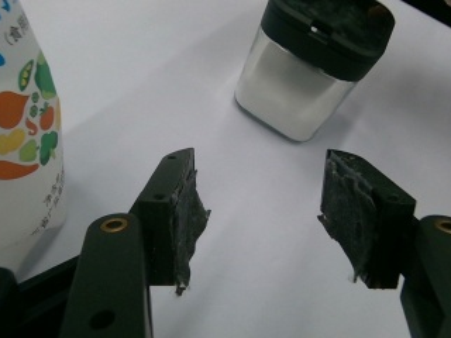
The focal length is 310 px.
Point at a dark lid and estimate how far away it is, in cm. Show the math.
Position in the image: (334, 31)
Endpoints: (272, 40), (388, 40)
Size in pixels = 388 - 272 = 116 px
True size ≈ 6.7 cm
Depth = focal length * true size / size in pixels = 310 * 6.7 / 116 = 17.9 cm
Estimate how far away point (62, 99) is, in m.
0.203
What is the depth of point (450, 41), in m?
0.405
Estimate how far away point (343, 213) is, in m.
0.095
